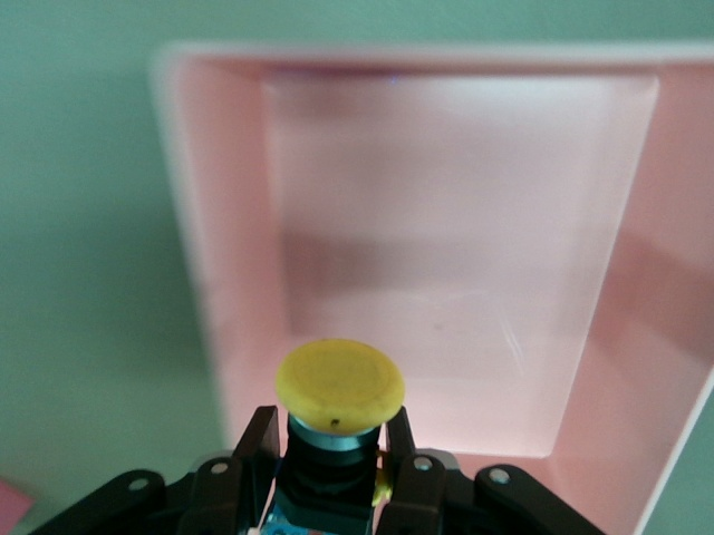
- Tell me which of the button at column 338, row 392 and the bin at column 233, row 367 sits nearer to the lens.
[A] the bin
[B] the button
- B
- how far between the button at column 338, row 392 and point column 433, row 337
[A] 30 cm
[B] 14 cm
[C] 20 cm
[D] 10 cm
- C
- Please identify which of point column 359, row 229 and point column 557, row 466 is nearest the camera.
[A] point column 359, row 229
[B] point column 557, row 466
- A
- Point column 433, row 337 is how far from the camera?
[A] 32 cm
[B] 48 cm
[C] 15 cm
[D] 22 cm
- A
